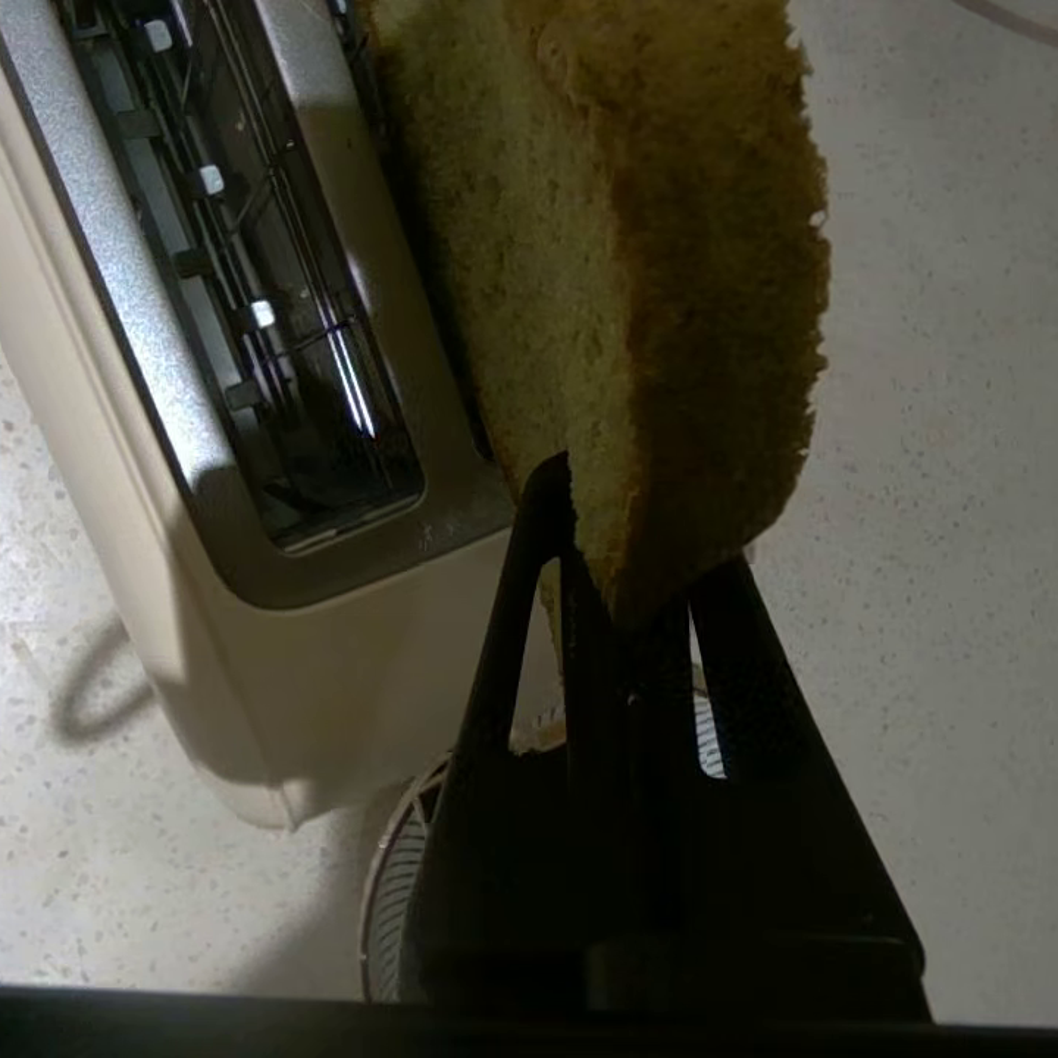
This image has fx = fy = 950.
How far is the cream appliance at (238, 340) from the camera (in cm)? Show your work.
True size ≈ 6.7 cm
Edges: (43, 427), (413, 263)
Size in the image = √((413 − 43)² + (427 − 263)²) = 405 px
Distance from the camera = focal length × true size / size in the image = 950 × 6.7 / 405 = 15.7 cm
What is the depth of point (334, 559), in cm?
16.8
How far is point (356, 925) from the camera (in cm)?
35.0
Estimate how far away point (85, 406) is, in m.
0.149
